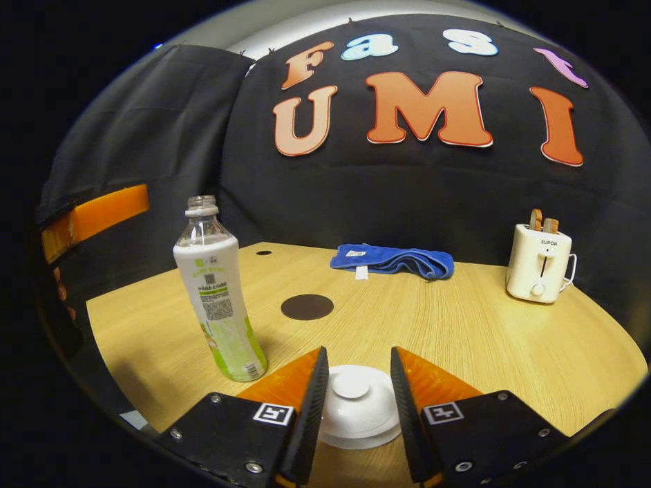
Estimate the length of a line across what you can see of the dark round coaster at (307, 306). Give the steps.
Physical span ~ 9.9 cm
Edge pixels: (280, 307), (334, 307)
Span in pixels = 334 - 280 = 54 px
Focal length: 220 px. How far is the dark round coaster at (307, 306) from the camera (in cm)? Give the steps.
Depth = focal length * physical span / span in pixels = 220 * 9.9 / 54 = 40.3 cm
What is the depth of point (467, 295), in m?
0.412
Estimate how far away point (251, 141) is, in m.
0.746
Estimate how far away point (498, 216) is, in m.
0.503
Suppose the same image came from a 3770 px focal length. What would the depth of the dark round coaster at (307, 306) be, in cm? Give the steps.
Depth = focal length * physical span / span in pixels = 3770 * 9.9 / 54 = 691.2 cm
